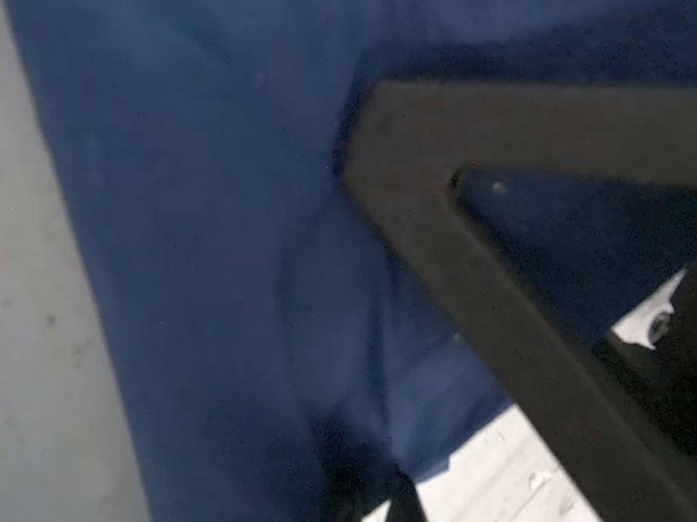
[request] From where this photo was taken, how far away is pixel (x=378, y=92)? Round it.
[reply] 6 centimetres
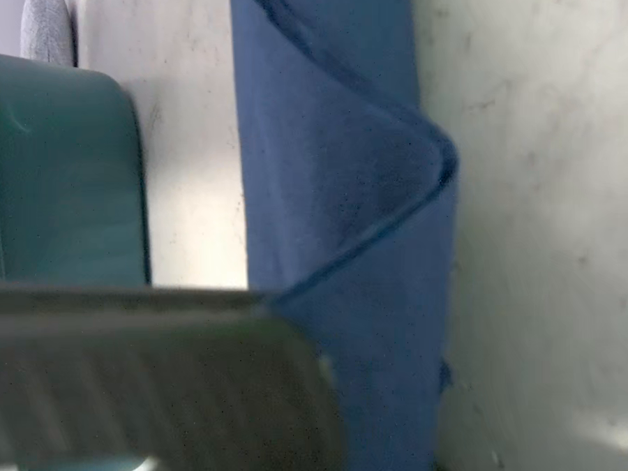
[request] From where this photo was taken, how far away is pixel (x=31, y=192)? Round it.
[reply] 23 centimetres
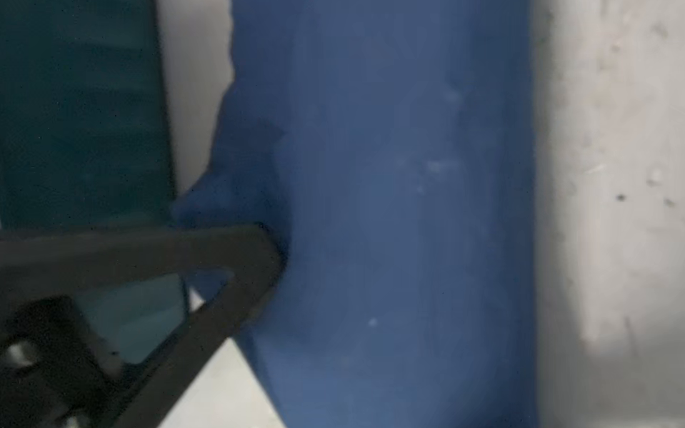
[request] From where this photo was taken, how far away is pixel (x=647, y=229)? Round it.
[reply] 7 centimetres
